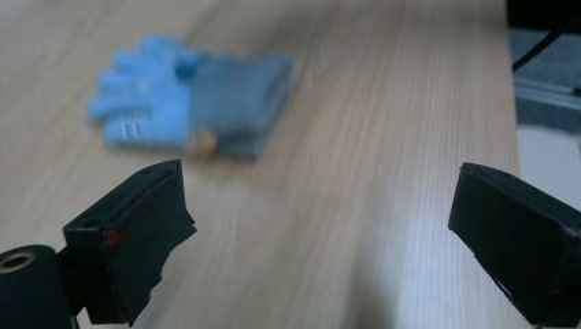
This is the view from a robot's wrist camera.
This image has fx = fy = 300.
The gloves at (185, 103) or the point at (392, 291), farther from camera?

The gloves at (185, 103) is the more distant one.

The point at (130, 257) or the point at (232, 180), which one's closer?

The point at (130, 257) is closer.

Along the viewing direction, how far away is the point at (267, 258)? Measure in cm. No need to be exact.

Around 14cm.

Need the farther of the point at (198, 107) and the point at (66, 58) from the camera.

Probably the point at (66, 58).

Tell me how far into the scene the point at (495, 144) sits, measured from the camera. Measure in cm. No need to be exact.

17cm, roughly.

How distant is the gloves at (185, 103) from the point at (392, 291)? Measure in cm. No need to be exact.

My estimate is 15cm.

How far is the point at (198, 107) away from the point at (267, 258)? Measure in cm. No need to be exact.

I get 10cm.

Estimate how far the point at (232, 180) lies from the point at (495, 144) in the physical scene. Measure in cm. No need to be exact.

Best guess: 15cm.

